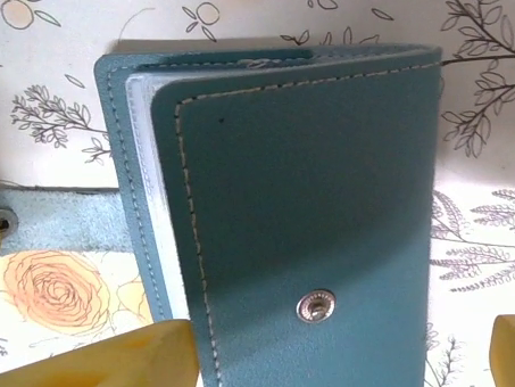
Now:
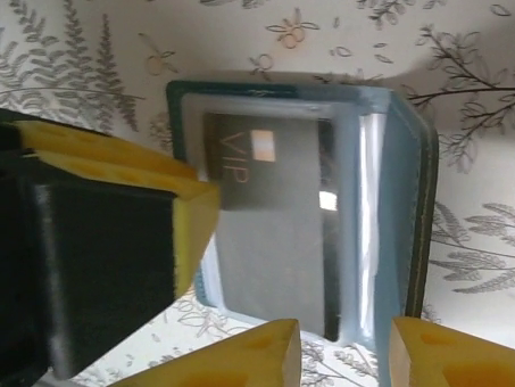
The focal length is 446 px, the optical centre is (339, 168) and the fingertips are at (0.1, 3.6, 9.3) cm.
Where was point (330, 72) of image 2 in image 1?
[306, 30]
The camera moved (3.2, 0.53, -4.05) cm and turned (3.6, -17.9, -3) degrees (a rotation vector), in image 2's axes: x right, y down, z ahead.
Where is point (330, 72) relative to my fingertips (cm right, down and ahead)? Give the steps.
In image 1: (306, 30)
Lens distortion: small
Without the rotation = (306, 30) rotated by (-3.6, 17.9, 3) degrees = (454, 59)
Parallax in x = 454 - 330 = 124 px
Pixels from centre = 454 - 339 = 115 px
Depth = (focal length · move right - pixels from centre · move ahead) / parallax = (446 · 3.2 - 115 · (-4.05)) / 124 = (1427.2 - (-465.75)) / 124 = 1892.95 / 124 = 15.3 cm
Right of the camera = (x - centre x) · depth / focal length = (330 - 339) · 15.3 / 446 = -0.3 cm
Down from the camera = (y - centre y) · depth / focal length = (72 - 168) · 15.3 / 446 = -3.3 cm
Offset = (right, down, depth) - fingertips = (-0.3, -3.3, 15.3) - (0.1, 3.6, 9.3) = (-0.4, -6.9, 6.0) cm
If I closed now, would that point be between the fingertips? no
